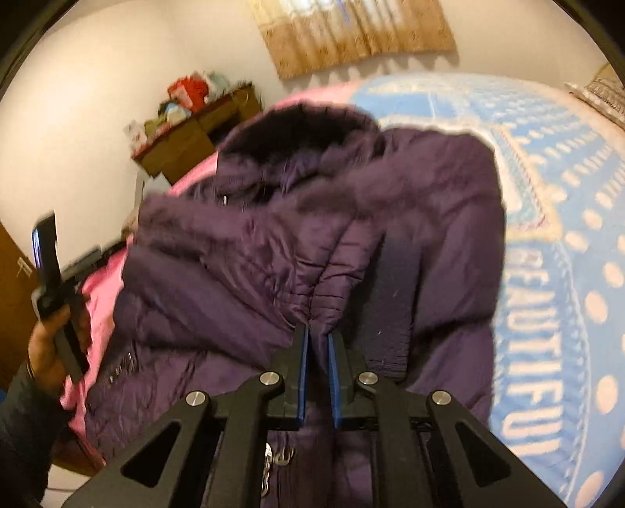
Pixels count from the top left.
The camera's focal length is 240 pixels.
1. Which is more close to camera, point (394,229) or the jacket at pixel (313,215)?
point (394,229)
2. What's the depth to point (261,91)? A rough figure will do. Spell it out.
one hundred seventy centimetres
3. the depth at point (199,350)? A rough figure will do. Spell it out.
sixteen centimetres
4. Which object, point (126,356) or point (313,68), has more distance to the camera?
point (313,68)
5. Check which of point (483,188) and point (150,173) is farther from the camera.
point (150,173)
